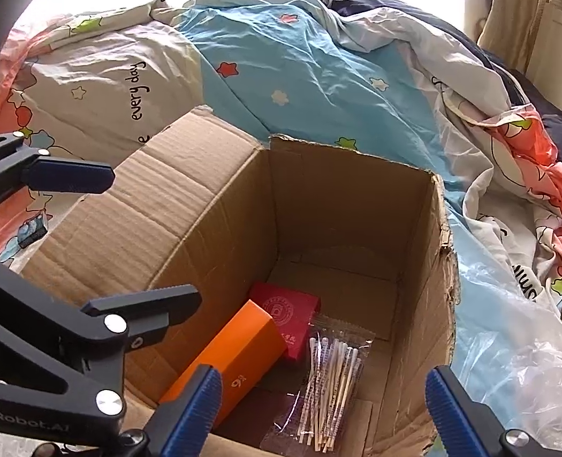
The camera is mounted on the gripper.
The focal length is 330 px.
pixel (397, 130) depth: 470 mm
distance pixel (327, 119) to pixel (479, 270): 312 mm
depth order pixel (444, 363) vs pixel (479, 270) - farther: Pixel (479, 270)
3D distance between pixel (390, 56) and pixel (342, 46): 86 mm
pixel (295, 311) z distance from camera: 299 mm
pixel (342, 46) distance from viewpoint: 526 mm
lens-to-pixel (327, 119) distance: 488 mm
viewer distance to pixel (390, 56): 512 mm
